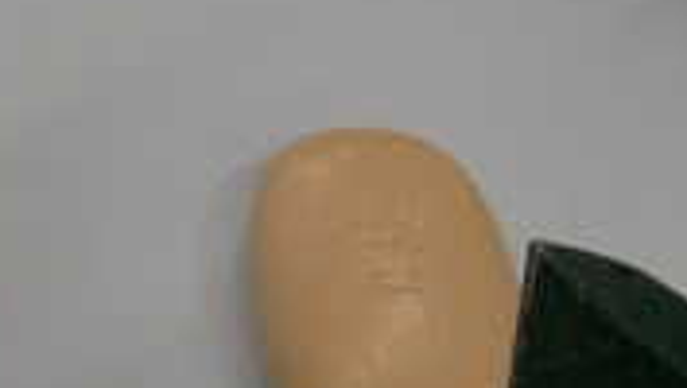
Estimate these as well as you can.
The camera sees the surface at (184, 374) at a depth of 18 centimetres.
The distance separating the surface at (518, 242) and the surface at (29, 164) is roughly 13 centimetres.
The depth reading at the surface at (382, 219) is 19 centimetres.
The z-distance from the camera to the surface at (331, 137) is 21 centimetres.
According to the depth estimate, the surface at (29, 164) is 21 centimetres from the camera.
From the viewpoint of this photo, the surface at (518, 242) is 23 centimetres away.
